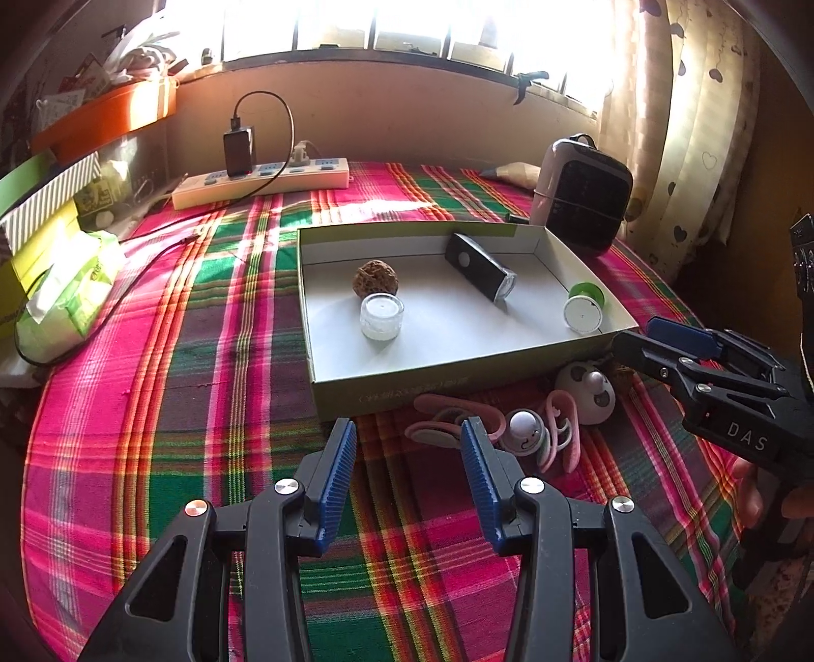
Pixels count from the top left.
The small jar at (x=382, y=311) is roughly 1.0 inches across.
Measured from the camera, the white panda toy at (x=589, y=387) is 6.7 inches away.
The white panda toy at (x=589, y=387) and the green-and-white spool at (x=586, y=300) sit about 3.1 inches from each other.
